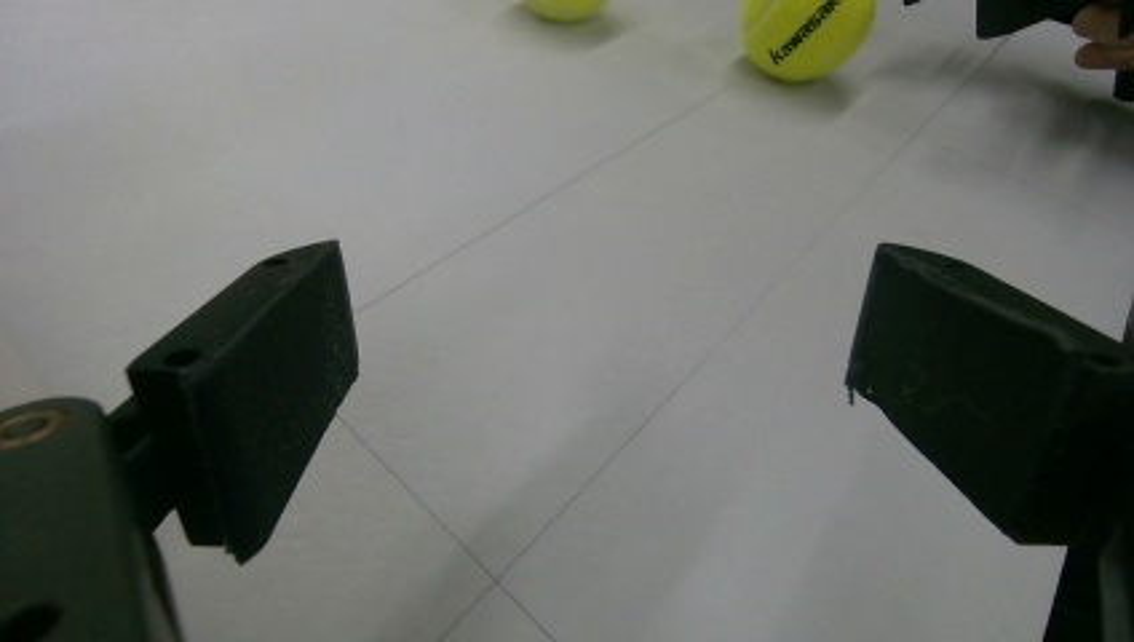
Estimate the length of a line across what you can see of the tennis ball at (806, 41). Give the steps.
True size ≈ 5.8 cm
Edges: (744, 41), (862, 41)
Apparent size = 862 - 744 = 118 px
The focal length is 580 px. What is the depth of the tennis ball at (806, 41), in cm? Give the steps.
Distance = focal length * true size / apparent size = 580 * 5.8 / 118 = 28.5 cm
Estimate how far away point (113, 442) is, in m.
0.060
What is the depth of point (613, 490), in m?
0.156
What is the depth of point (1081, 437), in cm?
6.2
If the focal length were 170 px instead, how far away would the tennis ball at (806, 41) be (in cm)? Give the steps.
Distance = focal length * true size / apparent size = 170 * 5.8 / 118 = 8.4 cm
